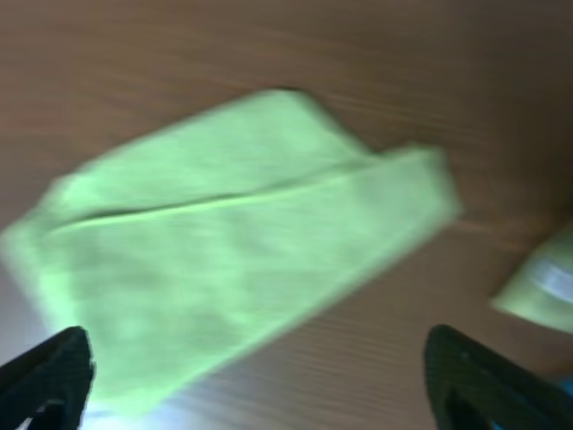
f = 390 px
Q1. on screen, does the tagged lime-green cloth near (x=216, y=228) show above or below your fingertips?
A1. above

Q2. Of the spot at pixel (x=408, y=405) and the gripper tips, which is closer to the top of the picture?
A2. the gripper tips

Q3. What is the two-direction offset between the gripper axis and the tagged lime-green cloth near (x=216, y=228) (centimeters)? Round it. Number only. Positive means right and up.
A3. (-3, -6)

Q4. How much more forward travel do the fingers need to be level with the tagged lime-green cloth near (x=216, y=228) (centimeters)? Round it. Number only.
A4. 19

